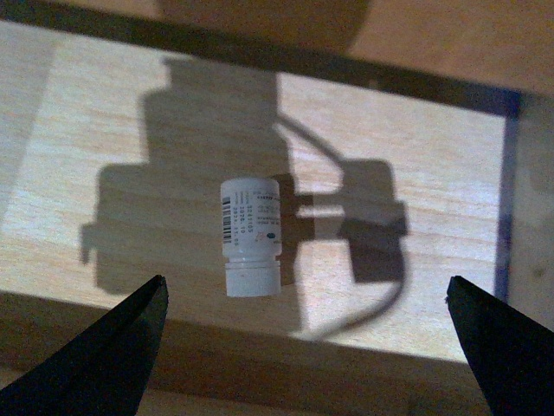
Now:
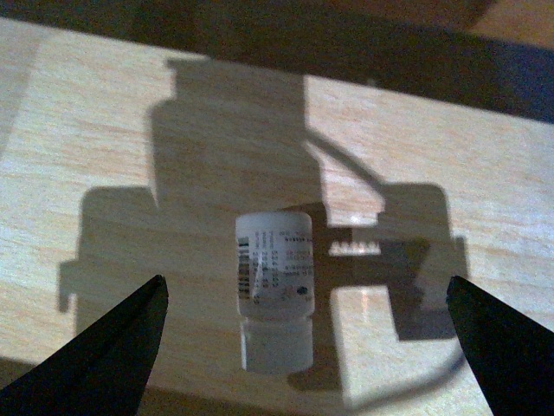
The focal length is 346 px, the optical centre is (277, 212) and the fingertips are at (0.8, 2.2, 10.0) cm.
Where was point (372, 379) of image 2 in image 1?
[329, 309]
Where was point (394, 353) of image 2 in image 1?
[346, 289]
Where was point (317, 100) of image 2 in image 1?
[285, 93]
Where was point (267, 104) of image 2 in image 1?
[244, 95]
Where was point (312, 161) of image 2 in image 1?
[281, 141]
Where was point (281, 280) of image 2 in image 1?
[255, 227]
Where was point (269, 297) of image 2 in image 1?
[245, 240]
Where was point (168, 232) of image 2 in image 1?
[167, 198]
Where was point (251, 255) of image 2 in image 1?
[232, 209]
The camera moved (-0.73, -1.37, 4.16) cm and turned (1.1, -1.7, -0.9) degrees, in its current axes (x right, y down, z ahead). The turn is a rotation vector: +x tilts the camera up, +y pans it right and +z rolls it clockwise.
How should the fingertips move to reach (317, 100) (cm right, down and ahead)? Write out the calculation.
Match in image 1: (285, 93)
Lens distortion: small
With the camera's turn undone = (285, 93) rotated by (-1.1, 1.7, 0.9) degrees = (297, 100)
Disparity in x = 297 - 317 = -20 px
Pixels from centre = 297 - 277 = 20 px
Depth = (focal length * move right - pixels from centre * move ahead) / disparity = (346 * (-0.73) - 20 * 4.16) / (-20) = (-252.58 - 83.2) / (-20) = -335.78 / (-20) = 16.8 cm
Right of the camera = (x - centre x) * depth / focal length = (317 - 277) * 16.8 / 346 = 1.9 cm
Down from the camera = (y - centre y) * depth / focal length = (100 - 212) * 16.8 / 346 = -5.4 cm
Offset = (right, down, depth) - fingertips = (1.9, -5.4, 16.8) - (0.8, 2.2, 10.0) = (1.1, -7.6, 6.8) cm
Between the fingers? no
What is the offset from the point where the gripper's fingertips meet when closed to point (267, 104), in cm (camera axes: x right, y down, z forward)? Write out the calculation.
Match in image 1: (244, 95)
Lens distortion: small
With the camera's turn undone = (244, 95) rotated by (-1.1, 1.7, 0.9) degrees = (256, 102)
Disparity in x = 256 - 267 = -11 px
Pixels from centre = 256 - 277 = -21 px
Depth = (focal length * move right - pixels from centre * move ahead) / disparity = (346 * (-0.73) - (-21) * 4.16) / (-11) = (-252.58 - (-87.36)) / (-11) = -165.22 / (-11) = 15.0 cm
Right of the camera = (x - centre x) * depth / focal length = (267 - 277) * 15.0 / 346 = -0.4 cm
Down from the camera = (y - centre y) * depth / focal length = (104 - 212) * 15.0 / 346 = -4.7 cm
Offset = (right, down, depth) - fingertips = (-0.4, -4.7, 15.0) - (0.8, 2.2, 10.0) = (-1.2, -6.9, 5.0) cm
Between the fingers? no
